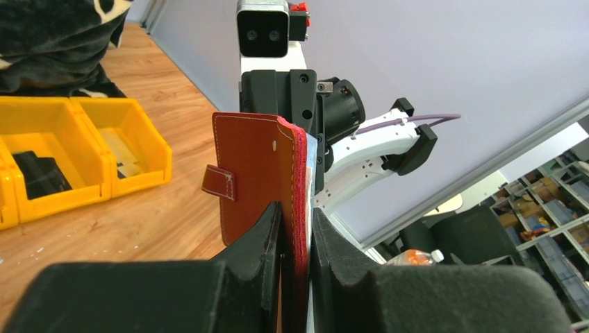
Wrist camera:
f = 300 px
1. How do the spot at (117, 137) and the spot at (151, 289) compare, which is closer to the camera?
spot at (151, 289)
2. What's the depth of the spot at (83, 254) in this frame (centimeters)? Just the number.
44.4
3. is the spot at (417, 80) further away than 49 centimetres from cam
yes
